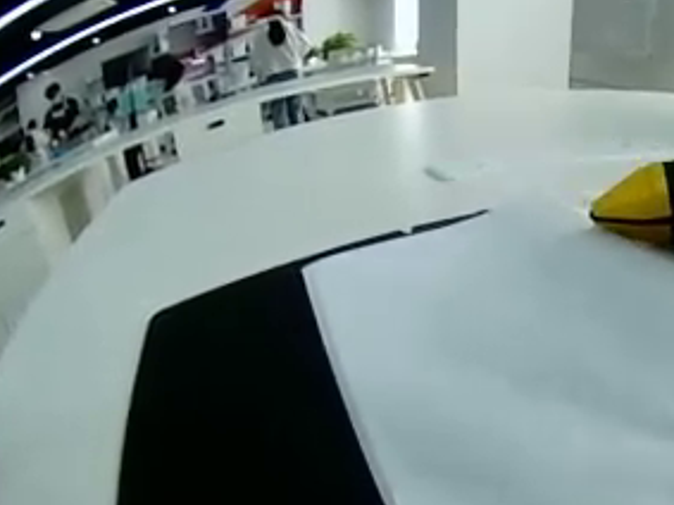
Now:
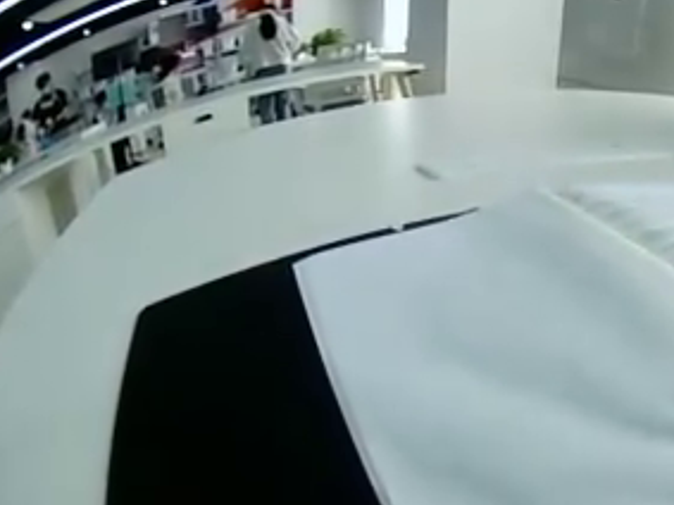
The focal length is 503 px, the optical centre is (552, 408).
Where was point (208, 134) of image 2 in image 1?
[220, 140]
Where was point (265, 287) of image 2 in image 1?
[274, 291]
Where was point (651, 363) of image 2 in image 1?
[657, 361]
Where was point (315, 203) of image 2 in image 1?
[326, 208]
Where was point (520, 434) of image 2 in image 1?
[525, 434]
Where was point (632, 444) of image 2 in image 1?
[637, 443]
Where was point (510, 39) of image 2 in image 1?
[521, 40]
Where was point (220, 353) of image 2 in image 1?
[231, 358]
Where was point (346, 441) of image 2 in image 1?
[353, 443]
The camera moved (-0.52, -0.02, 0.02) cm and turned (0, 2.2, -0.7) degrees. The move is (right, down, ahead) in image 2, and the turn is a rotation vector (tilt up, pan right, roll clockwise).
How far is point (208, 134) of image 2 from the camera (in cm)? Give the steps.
Match in image 1: (220, 140)
Lens distortion: too large to triangulate
Estimated depth: about 150.6 cm
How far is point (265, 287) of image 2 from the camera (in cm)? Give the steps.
Match in image 1: (274, 291)
Lens distortion: too large to triangulate
Estimated depth: about 25.3 cm
